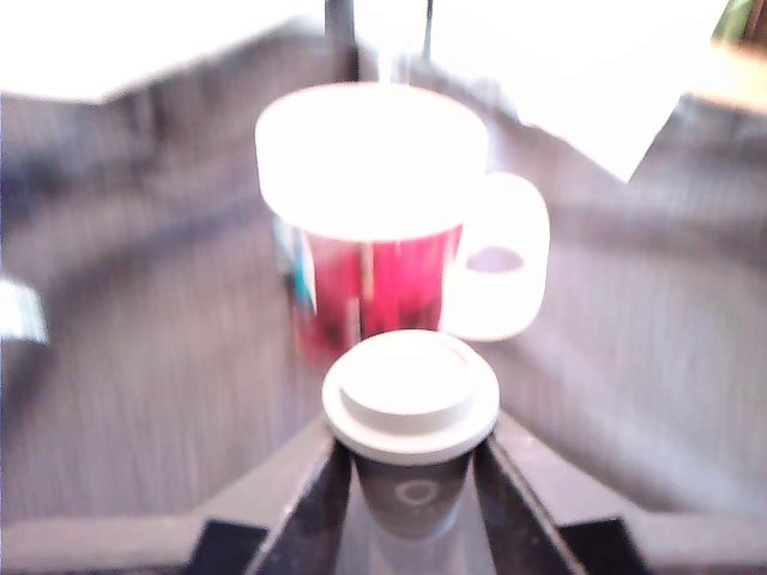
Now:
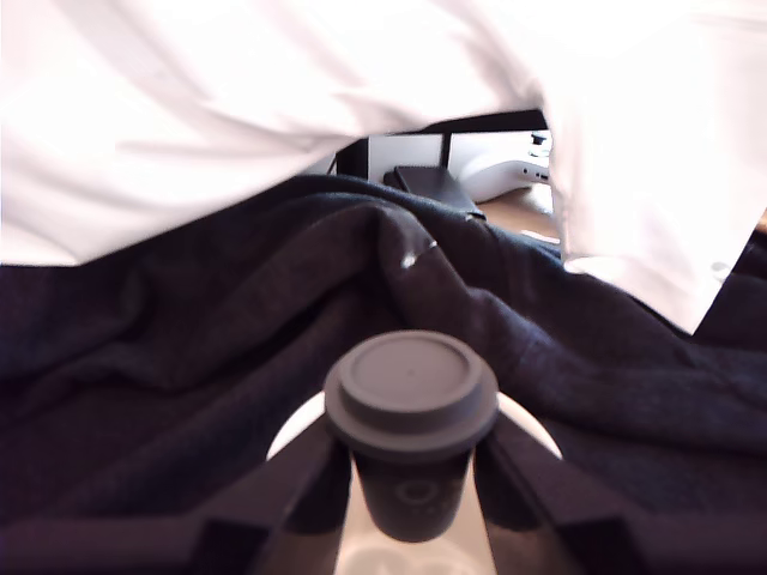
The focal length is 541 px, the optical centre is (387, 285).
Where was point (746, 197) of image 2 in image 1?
[681, 39]
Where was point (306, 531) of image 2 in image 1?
on the gripper
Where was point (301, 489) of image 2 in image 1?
on the gripper
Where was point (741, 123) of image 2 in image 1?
out of view
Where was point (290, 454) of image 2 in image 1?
on the gripper
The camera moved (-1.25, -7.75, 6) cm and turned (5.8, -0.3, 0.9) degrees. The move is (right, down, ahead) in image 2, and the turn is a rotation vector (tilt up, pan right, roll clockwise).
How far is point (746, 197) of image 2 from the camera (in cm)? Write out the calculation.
In image 1: (681, 39)
Lens distortion: small
Corrected for the turn = (681, 39) rotated by (-5.8, 0.3, -0.9) degrees = (670, 97)
Disparity in y = 97 - 197 = -100 px
Pixels from centre = 97 - 285 = -188 px
Depth = (focal length * move down - pixels from centre * move ahead) / disparity = (541 * (-7.75) - (-188) * 6) / (-100) = (-4192.75 - (-1128)) / (-100) = -3064.75 / (-100) = 30.6 cm
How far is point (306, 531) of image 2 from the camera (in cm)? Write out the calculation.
In image 1: it moves with the camera, so can't triangulate
Estimated depth ≈ 9.2 cm
